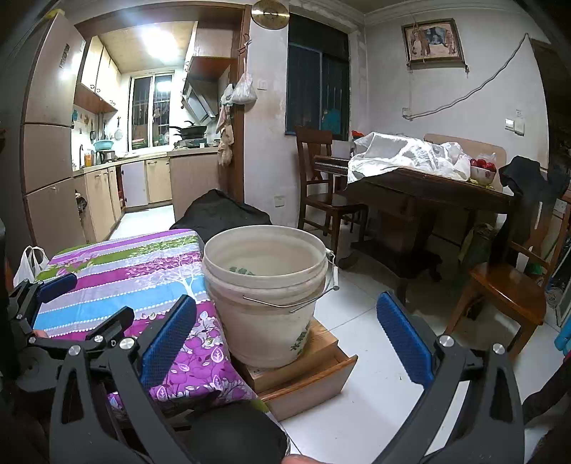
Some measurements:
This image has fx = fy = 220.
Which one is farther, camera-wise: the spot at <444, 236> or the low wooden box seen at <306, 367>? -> spot at <444, 236>
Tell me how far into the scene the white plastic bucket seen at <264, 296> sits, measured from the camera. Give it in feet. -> 1.1
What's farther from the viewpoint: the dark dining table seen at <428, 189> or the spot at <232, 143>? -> spot at <232, 143>
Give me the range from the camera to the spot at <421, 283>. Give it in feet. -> 4.1
